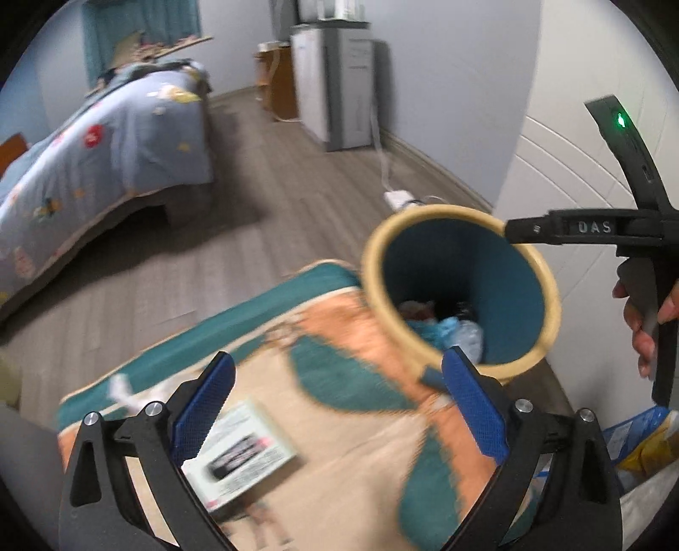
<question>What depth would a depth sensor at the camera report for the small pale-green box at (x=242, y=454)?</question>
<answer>around 176 millimetres</answer>
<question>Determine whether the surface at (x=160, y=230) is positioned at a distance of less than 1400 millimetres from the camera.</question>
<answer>yes</answer>
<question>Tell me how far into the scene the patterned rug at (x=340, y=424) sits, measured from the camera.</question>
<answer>around 205 millimetres</answer>
